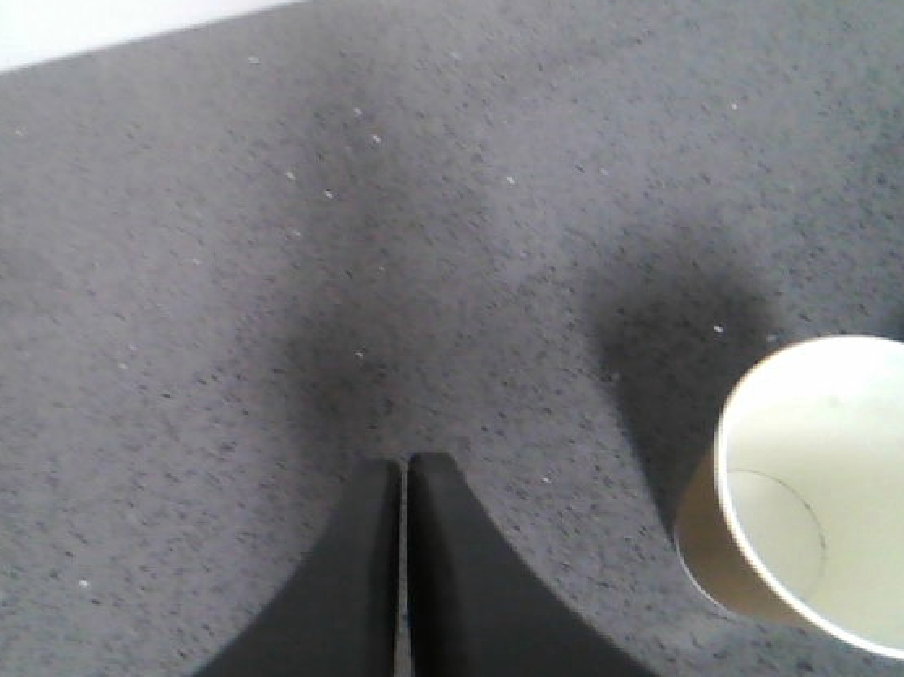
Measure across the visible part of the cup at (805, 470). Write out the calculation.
True size ≈ 8.1 cm
Opposite edges: (805, 342), (805, 624)
Apparent size = 624 - 342 = 282 px
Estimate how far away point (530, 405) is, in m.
0.373
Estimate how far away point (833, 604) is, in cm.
30.4
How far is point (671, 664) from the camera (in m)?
0.325
